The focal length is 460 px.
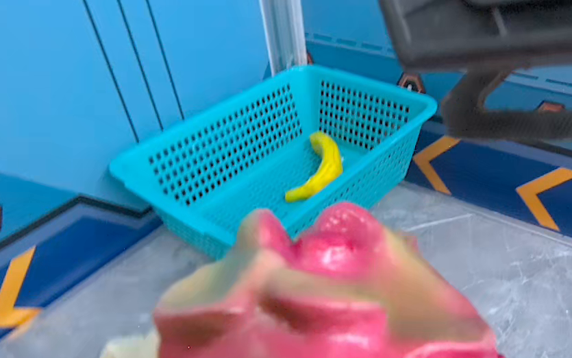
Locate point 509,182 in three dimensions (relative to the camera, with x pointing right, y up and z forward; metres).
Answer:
(0.316, -0.004, 0.609)

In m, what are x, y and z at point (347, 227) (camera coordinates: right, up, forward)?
(0.012, -0.009, 0.085)

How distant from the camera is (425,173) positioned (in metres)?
0.706

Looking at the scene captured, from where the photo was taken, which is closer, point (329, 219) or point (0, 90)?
point (329, 219)

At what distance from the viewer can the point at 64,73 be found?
21.98 inches

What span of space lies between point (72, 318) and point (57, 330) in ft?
0.059

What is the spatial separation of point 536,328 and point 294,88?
489mm

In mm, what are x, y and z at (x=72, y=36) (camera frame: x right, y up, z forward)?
(-219, 137, 556)

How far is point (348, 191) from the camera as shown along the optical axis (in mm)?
525

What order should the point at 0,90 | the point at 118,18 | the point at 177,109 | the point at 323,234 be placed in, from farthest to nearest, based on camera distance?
the point at 177,109, the point at 118,18, the point at 0,90, the point at 323,234

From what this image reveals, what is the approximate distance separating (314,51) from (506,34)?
0.707 meters

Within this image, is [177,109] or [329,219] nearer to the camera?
[329,219]

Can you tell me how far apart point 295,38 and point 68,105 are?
0.339 meters

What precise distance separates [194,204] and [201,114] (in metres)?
0.114

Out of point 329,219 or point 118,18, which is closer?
point 329,219

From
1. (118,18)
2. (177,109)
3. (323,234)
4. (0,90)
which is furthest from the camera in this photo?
(177,109)

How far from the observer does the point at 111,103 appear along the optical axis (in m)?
0.603

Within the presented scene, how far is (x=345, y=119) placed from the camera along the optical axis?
731 mm

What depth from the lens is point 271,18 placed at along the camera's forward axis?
0.743m

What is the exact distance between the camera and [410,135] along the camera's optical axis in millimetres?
580

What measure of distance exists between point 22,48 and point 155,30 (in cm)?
14.9

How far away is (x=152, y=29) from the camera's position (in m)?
0.619

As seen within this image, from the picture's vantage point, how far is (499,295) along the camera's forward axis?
0.463 m
